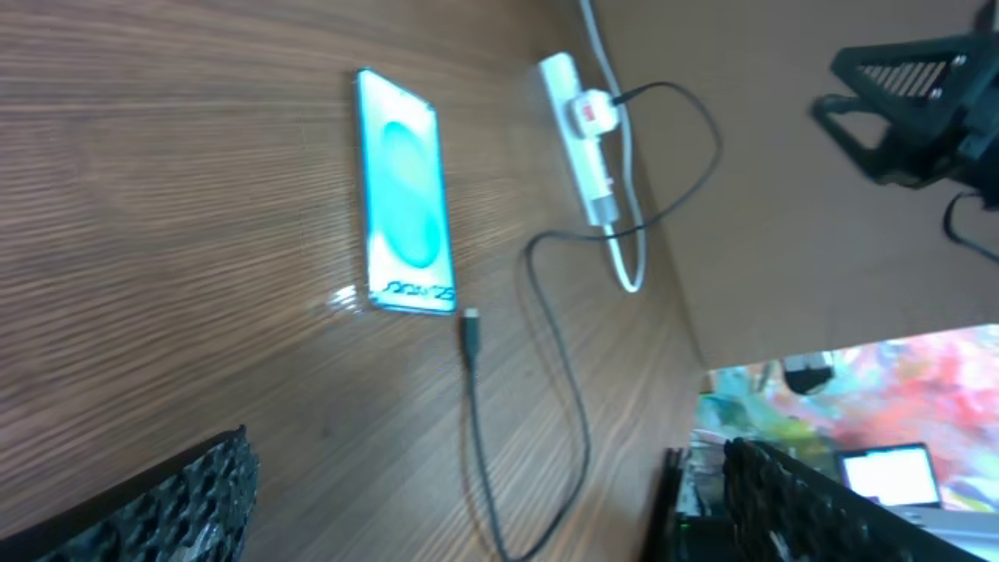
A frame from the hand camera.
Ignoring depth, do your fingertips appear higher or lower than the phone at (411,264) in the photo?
Lower
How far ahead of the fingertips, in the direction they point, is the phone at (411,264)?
Approximately 0.197m
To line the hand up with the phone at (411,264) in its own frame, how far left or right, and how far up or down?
0.051m to the left, 0.047m down
